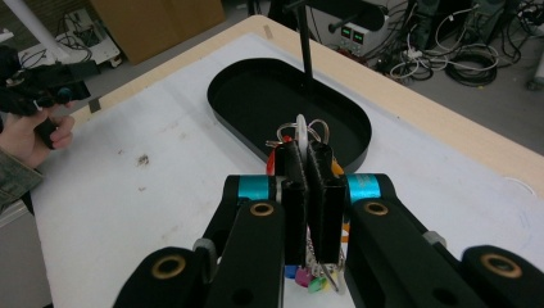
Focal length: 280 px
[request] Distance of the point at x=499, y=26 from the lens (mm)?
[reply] About 1410 millimeters.
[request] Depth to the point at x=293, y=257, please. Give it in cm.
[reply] It's 8.4 centimeters away.
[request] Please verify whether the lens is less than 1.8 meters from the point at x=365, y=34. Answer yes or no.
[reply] Yes.
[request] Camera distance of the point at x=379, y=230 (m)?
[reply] Close to 0.062 meters.
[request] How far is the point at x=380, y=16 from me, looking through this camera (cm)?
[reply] It's 25.2 centimeters away.
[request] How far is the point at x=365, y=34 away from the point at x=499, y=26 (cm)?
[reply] Estimated: 68.1 centimeters.
